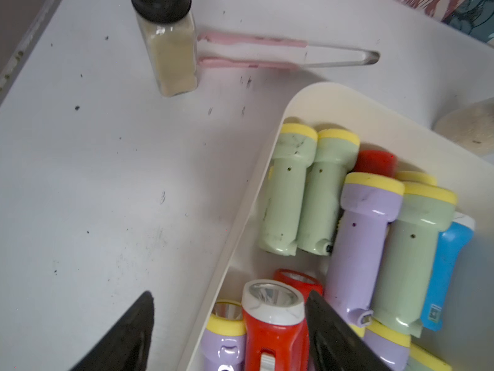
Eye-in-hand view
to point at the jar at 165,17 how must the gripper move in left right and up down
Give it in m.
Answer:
0.046 metres to the left and 0.119 metres up.
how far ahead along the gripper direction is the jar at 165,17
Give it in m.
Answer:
0.123 metres.
